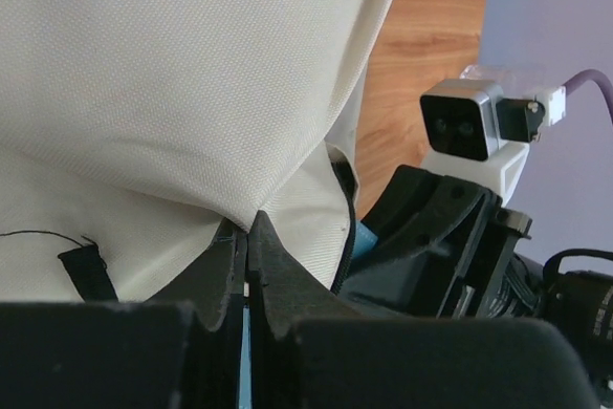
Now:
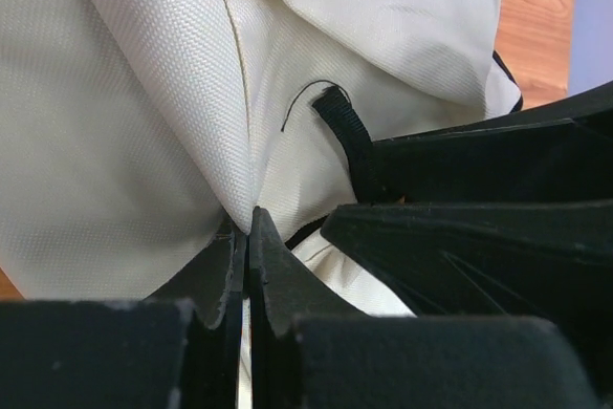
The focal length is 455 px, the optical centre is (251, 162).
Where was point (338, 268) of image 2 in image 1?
hidden
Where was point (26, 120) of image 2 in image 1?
out of view
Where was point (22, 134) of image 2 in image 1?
out of view
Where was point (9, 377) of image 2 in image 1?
on the gripper
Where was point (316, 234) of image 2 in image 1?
hidden
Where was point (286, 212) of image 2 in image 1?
out of view
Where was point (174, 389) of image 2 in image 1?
on the gripper
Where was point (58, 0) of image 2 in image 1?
out of view
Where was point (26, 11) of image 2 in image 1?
out of view
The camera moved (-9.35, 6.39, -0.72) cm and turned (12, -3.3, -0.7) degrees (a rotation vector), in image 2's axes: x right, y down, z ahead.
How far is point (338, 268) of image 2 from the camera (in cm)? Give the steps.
In image 1: hidden, so can't triangulate
Estimated depth: about 17.3 cm
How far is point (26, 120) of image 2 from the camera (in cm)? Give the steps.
In image 1: out of view, so can't triangulate
Estimated depth: about 12.0 cm
